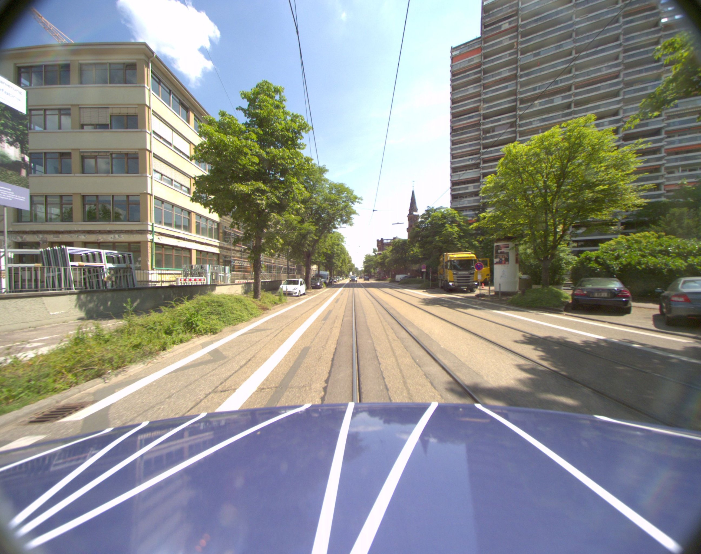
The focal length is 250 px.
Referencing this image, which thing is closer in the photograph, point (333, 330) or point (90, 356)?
point (90, 356)

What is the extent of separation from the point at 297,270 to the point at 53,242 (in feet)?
176

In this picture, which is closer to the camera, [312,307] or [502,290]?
[312,307]

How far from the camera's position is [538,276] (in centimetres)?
2136

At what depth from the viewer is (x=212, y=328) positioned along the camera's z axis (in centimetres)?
680

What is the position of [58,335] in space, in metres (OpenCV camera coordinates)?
(-8.14, 1.53, 6.82)

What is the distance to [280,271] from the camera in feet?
201

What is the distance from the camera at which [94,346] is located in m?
5.03

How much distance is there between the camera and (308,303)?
15417 millimetres

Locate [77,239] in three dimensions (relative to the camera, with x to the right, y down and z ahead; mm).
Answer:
(-24016, -3551, 21565)

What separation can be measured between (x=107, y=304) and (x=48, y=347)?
355 cm

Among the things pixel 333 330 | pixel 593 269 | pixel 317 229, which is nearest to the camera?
pixel 333 330

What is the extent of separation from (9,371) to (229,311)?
483 cm

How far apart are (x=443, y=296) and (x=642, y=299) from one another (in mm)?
11035

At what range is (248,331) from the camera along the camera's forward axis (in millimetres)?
7751

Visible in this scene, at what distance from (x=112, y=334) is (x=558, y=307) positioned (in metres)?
16.1

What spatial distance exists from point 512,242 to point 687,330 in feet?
30.8

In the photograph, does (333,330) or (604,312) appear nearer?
(333,330)

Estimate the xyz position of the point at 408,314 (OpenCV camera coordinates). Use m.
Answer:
(2.46, 1.52, 10.65)

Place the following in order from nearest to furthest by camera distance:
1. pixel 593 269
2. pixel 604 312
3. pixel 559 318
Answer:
pixel 559 318
pixel 604 312
pixel 593 269

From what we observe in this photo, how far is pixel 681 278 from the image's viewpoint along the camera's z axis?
11.9m

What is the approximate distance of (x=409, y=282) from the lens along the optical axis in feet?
145

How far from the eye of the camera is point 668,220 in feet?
89.6
